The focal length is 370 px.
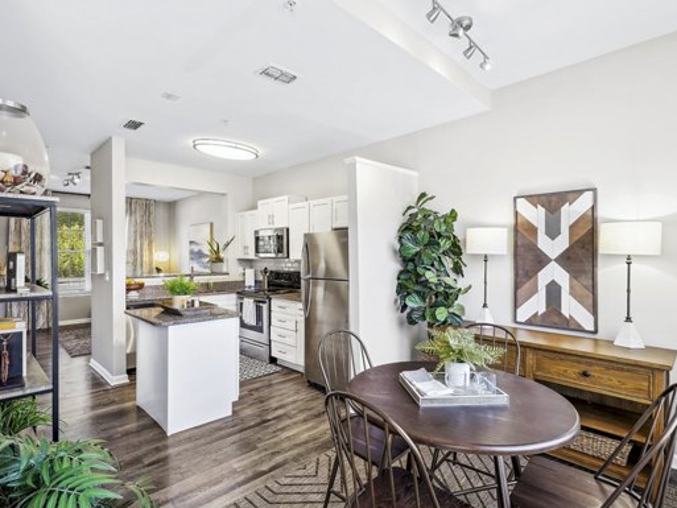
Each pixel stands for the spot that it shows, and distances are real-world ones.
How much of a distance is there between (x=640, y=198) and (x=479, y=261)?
126cm

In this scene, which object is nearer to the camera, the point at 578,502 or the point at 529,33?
the point at 578,502

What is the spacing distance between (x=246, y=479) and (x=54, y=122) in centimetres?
366

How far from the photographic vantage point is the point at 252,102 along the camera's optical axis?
317 cm

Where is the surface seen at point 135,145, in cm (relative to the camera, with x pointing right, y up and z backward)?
(-241, 128, -433)

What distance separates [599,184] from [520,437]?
227 centimetres

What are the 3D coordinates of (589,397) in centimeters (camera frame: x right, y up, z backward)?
(189, -109, -290)

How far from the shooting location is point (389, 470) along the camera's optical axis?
133 cm

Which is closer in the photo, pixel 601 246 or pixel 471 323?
pixel 601 246

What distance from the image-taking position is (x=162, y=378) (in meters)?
2.96

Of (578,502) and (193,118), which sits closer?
(578,502)

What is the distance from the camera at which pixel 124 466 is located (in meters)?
2.44

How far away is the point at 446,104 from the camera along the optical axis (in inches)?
130

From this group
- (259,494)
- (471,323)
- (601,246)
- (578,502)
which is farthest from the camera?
(471,323)

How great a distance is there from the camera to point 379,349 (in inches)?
138

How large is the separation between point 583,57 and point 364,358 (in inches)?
110

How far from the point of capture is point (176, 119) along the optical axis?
3.53 m

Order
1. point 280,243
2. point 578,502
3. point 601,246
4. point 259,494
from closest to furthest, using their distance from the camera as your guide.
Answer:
point 578,502 → point 259,494 → point 601,246 → point 280,243

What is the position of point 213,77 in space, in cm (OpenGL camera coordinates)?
(-92, 129, -270)

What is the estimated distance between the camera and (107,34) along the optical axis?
2.16m

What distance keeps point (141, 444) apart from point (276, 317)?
217 centimetres

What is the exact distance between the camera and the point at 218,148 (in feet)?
13.5

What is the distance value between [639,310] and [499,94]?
81.4 inches
